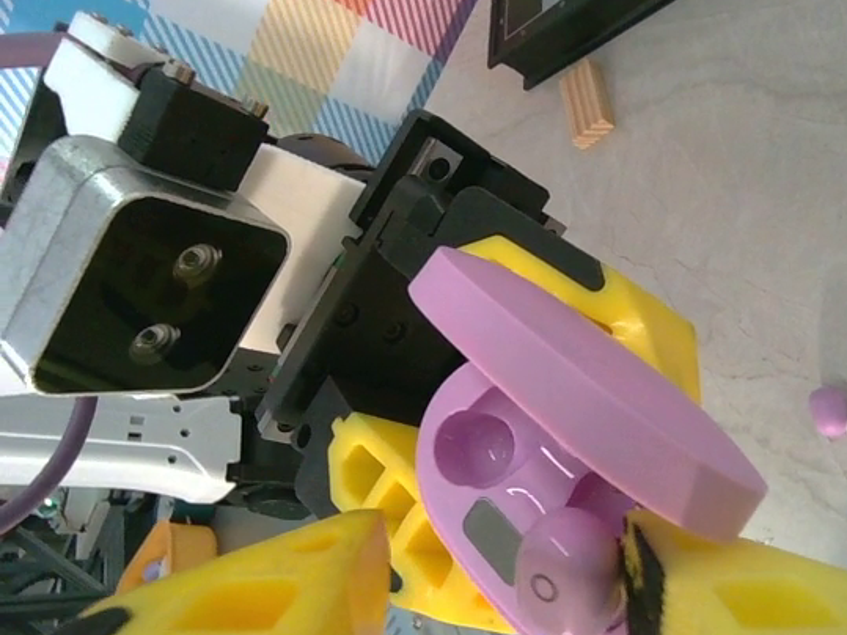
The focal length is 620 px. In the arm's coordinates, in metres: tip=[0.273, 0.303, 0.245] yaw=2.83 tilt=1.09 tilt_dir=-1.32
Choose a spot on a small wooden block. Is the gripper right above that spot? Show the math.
Small wooden block: at (586, 102)
Where the gripper would land: (535, 542)
Gap right in the image ≈ -0.136 m, after correcting for the viewing angle (in raw pixels, the point is right of the landing spot)
Gap up in the image ≈ 0.294 m
Image right, in the arm's axes = (cos(yaw), sin(yaw)) = (cos(2.83), sin(2.83)) = (-0.952, 0.307)
Image up, in the arm's axes = (-sin(yaw), cos(yaw)) = (-0.307, -0.952)
Move = gap right × image right + gap up × image up = -0.136 × (-0.952, 0.307) + 0.294 × (-0.307, -0.952) = (0.039, -0.322) m
Target = tip + move = (0.273, 0.303) + (0.039, -0.322) = (0.312, -0.019) m
Length of the move = √(0.039² + (-0.322)²) = 0.324 m
Lined up (within 0.02 m)? 0.324 ≥ 0.02, so no
